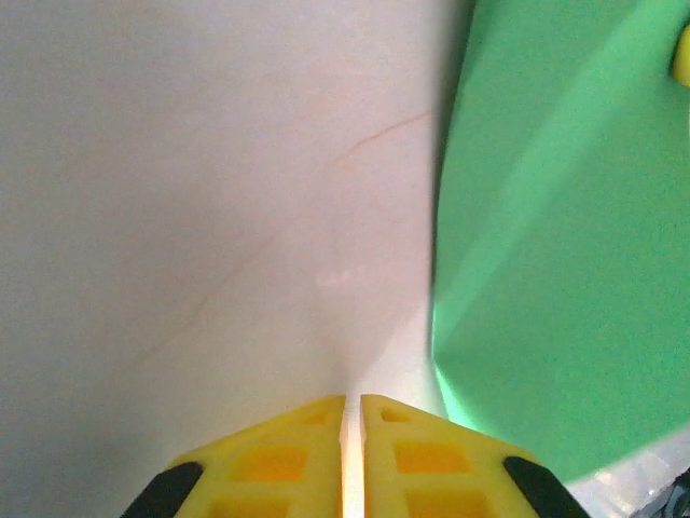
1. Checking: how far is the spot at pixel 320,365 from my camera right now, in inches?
3.5 inches.
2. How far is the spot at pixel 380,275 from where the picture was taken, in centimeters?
8.8 centimeters.
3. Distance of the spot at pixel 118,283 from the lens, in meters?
0.062 meters.
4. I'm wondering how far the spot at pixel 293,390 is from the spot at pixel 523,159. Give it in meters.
0.073 meters.
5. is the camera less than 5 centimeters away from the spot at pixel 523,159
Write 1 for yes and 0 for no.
0
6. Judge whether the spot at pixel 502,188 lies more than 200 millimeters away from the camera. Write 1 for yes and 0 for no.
0
